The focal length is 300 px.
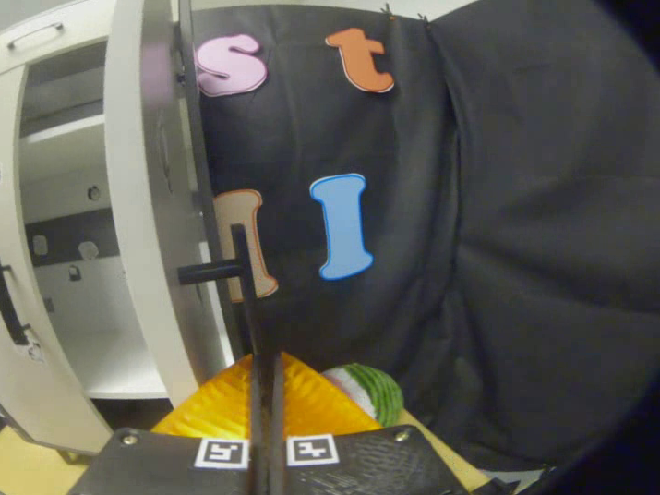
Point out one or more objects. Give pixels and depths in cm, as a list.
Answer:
- green striped ball (366, 389): 64.3 cm

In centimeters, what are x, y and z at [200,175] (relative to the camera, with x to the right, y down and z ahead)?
(-15.1, -9.8, 31.7)

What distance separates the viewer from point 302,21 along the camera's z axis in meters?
0.67

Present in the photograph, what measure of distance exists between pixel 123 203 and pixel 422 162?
82.8 centimetres

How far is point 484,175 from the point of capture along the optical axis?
744 millimetres

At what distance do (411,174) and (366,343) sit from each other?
614 millimetres

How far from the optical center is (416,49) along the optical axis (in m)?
0.72

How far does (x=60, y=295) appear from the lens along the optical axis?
455mm

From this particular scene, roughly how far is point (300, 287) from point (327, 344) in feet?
0.80

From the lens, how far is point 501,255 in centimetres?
73.9

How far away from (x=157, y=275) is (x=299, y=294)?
0.73m

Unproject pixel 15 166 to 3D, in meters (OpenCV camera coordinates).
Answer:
(-0.396, -0.118, 0.199)

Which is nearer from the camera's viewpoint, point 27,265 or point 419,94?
point 27,265

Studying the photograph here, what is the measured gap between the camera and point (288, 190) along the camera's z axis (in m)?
0.75

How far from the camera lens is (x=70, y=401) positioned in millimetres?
278

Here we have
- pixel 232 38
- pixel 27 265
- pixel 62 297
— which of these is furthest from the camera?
pixel 232 38

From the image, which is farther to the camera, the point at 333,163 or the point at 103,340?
the point at 333,163

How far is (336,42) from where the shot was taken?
0.69 m
